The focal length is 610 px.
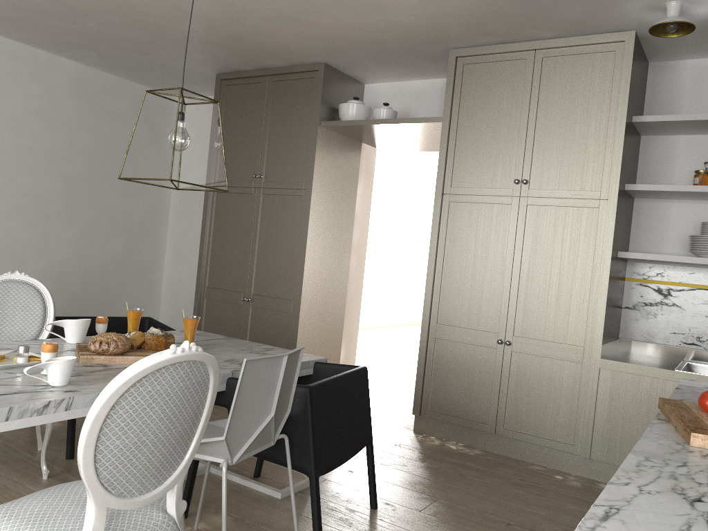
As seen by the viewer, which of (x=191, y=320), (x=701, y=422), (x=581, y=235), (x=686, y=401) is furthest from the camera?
(x=581, y=235)

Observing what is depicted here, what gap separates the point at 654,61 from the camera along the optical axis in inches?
142

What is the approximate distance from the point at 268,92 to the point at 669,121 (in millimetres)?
2699

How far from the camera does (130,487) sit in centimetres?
139

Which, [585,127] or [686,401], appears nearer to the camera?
[686,401]

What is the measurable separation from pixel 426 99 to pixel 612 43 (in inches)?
56.5

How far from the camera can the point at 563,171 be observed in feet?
11.1

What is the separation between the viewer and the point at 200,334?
3093 millimetres

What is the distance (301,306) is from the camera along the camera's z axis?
14.1 ft

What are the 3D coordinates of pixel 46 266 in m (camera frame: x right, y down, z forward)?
(-2.44, 0.01, 4.86)

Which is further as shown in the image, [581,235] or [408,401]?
[408,401]

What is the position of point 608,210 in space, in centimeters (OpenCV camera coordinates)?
(134, -29, 323)

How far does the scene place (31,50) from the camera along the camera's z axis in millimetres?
4605

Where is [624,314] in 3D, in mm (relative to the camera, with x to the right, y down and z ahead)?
(1611, 294, 3649)

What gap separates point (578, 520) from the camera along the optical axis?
8.80ft

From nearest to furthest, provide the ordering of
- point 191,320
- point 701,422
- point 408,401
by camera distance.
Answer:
point 701,422 < point 191,320 < point 408,401

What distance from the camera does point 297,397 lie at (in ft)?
7.02

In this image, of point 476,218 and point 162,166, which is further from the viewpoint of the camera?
point 162,166

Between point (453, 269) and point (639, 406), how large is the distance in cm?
125

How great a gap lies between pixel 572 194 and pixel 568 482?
5.00ft

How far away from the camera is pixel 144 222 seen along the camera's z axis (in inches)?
221

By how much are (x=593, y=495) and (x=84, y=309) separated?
415 cm

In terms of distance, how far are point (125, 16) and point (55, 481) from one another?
107 inches
